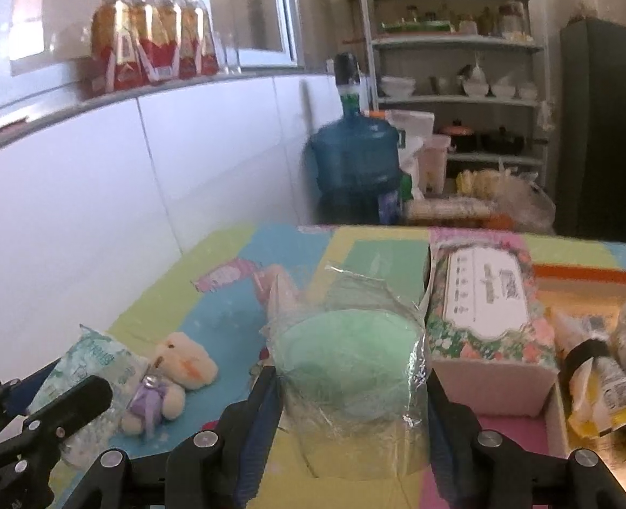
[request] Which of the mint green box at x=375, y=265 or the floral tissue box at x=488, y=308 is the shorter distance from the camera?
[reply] the floral tissue box
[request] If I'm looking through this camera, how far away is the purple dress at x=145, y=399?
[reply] roughly 21.1 cm
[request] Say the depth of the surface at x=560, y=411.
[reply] roughly 13.0 cm
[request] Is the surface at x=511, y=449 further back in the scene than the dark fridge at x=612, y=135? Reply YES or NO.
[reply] NO
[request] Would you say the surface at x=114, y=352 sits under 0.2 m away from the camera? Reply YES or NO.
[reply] YES
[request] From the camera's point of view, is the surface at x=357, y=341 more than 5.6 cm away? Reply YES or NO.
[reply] YES
